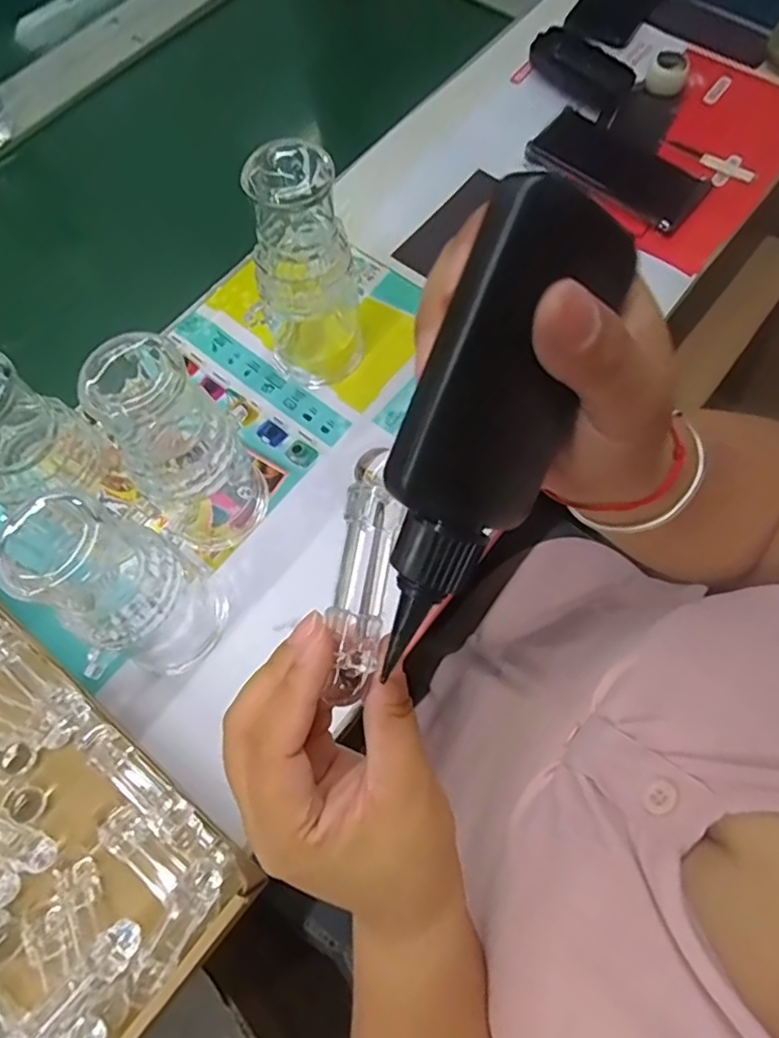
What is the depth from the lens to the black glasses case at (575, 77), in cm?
61.2
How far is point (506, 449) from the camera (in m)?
0.157
